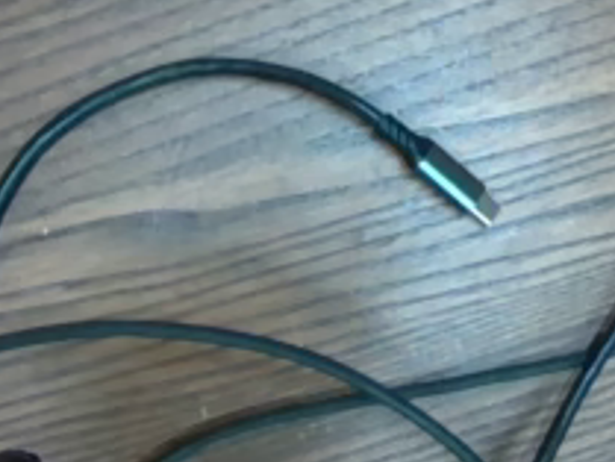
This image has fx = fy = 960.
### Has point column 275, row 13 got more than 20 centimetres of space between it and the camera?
yes

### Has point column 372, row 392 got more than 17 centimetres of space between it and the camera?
yes

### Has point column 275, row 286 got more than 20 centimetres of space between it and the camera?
yes

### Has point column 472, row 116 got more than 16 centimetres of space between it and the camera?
yes

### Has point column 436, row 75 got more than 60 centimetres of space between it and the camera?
no

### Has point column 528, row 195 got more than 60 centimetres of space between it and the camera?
no

